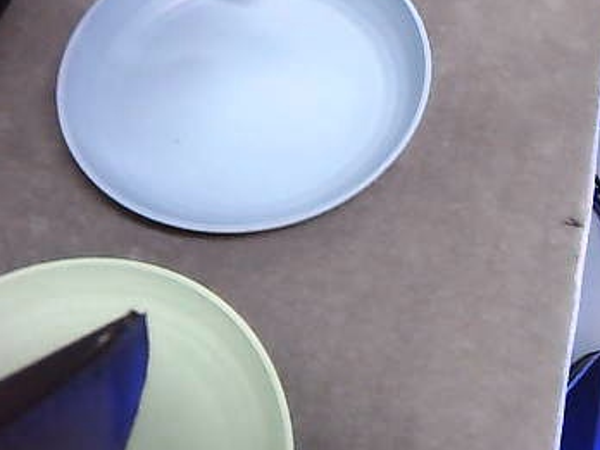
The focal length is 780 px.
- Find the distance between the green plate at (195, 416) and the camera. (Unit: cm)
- 36.7 cm
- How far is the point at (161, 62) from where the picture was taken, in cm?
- 46.5 cm
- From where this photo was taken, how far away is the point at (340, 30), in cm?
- 46.0 cm
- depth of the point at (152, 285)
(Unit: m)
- 0.381 m
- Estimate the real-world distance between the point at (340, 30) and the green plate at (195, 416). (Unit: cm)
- 23.2 cm
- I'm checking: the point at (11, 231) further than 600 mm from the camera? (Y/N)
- N
